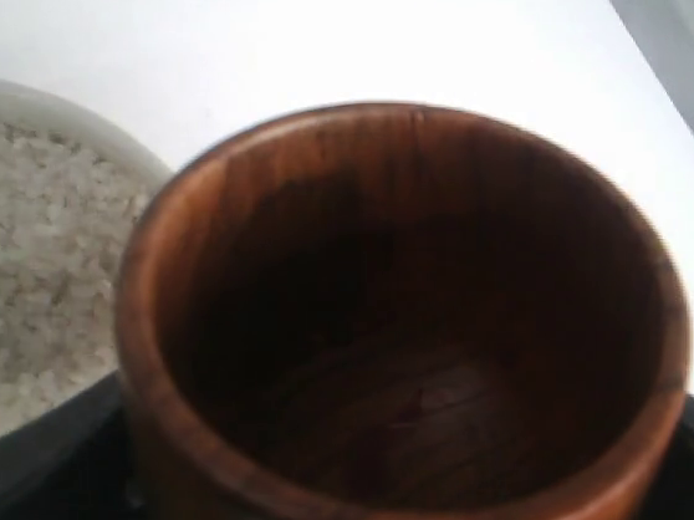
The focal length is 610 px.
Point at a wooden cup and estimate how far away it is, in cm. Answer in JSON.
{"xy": [403, 327], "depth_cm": 12.2}
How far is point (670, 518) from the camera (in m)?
0.08
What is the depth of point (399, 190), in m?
0.11
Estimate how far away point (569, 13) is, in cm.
38.4
